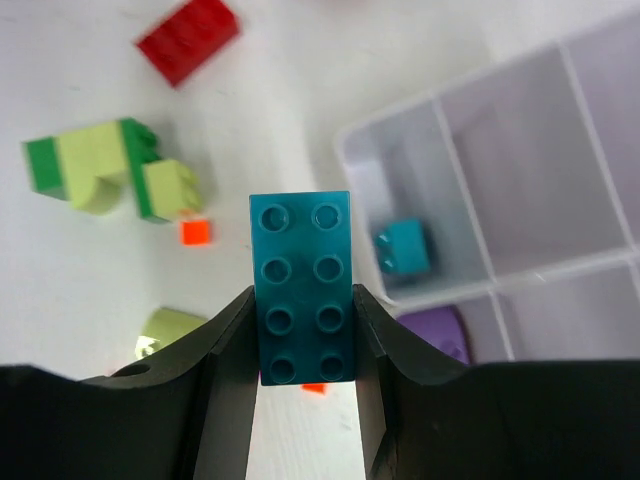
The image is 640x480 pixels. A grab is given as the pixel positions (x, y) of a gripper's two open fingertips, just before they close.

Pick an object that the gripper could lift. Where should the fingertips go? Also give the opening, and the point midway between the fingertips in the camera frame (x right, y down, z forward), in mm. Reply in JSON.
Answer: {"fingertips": [[107, 238], [147, 109]], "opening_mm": 90, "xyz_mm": [-129, -46, 261]}

